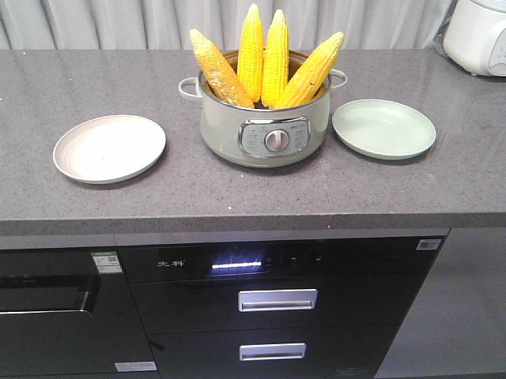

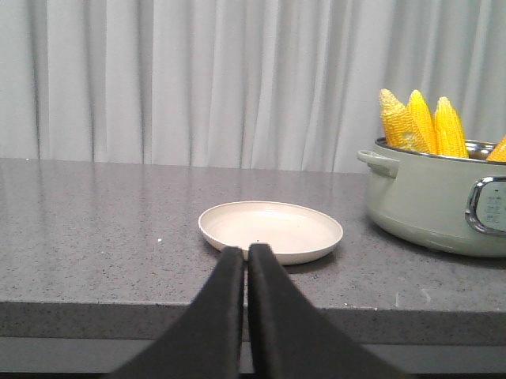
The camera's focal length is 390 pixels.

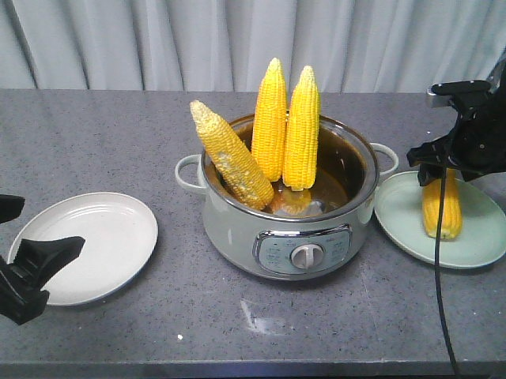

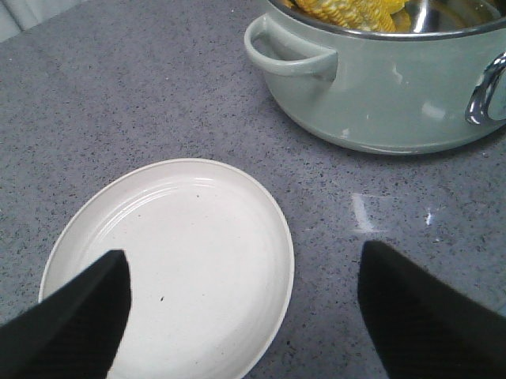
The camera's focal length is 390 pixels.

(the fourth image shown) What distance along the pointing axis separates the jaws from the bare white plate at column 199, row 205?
About 20.8 centimeters.
